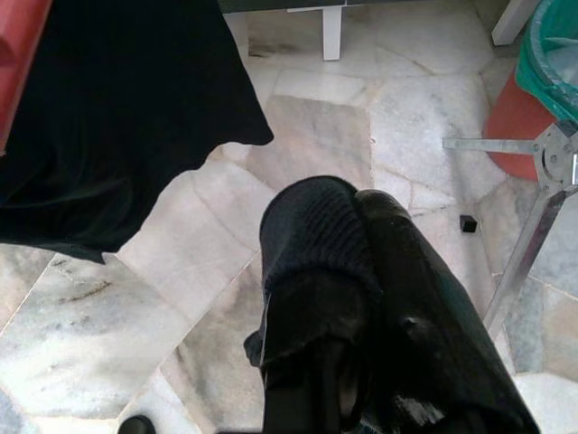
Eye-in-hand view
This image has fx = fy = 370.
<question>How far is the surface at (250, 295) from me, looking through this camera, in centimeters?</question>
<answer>Its depth is about 68.1 centimeters.</answer>
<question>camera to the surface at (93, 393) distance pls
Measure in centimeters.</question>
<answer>Looks like 65.4 centimeters.</answer>
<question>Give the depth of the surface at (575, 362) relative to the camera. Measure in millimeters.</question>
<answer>607 millimeters from the camera.</answer>
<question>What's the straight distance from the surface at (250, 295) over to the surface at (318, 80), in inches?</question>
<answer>Looks like 19.1 inches.</answer>
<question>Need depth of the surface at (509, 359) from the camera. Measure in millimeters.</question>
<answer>I'd say 614 millimeters.</answer>
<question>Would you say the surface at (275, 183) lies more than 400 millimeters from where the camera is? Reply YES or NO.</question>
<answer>YES</answer>
